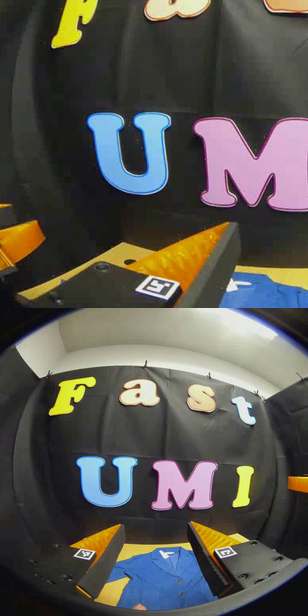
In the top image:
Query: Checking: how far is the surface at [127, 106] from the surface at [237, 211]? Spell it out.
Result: Five hundred twenty-four millimetres.
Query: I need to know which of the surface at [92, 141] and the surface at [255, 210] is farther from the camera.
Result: The surface at [92, 141].
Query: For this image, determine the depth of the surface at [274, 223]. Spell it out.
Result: Seven hundred eight millimetres.
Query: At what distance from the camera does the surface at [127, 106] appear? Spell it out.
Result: Eight hundred fifty-four millimetres.
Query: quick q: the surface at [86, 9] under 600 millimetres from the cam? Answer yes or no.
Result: No.
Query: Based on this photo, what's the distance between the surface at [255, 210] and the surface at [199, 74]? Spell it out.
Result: Four hundred ninety-eight millimetres.
